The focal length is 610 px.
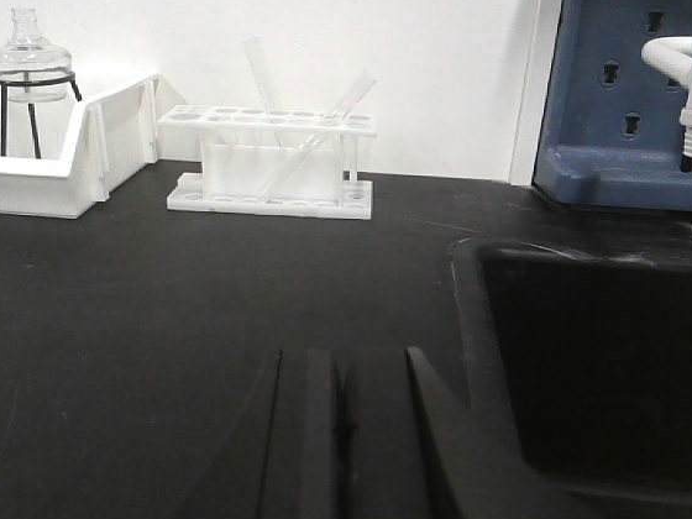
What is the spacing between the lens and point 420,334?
1.500 ft

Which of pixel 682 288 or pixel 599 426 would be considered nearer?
pixel 682 288

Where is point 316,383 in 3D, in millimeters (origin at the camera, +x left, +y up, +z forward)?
(5, -21, 103)

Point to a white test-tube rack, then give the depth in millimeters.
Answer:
(272, 158), 642 millimeters

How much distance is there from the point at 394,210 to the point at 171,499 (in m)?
0.413

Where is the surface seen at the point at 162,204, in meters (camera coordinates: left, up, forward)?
(0.195, 0.059, 0.653)

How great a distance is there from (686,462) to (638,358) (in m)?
0.135

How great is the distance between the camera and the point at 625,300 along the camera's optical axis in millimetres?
588

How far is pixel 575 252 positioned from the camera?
1.930 ft

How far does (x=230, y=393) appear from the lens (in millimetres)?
391

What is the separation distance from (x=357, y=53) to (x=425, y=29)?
0.083 m

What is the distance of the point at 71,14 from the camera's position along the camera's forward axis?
28.70 inches

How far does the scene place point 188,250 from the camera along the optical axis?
0.562 m

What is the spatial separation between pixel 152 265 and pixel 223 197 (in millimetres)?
145

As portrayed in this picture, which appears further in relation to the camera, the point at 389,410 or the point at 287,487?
the point at 389,410

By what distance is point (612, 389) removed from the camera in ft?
2.059

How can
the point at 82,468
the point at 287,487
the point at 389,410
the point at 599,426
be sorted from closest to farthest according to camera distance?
the point at 287,487 < the point at 389,410 < the point at 82,468 < the point at 599,426

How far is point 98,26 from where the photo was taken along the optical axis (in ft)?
2.405
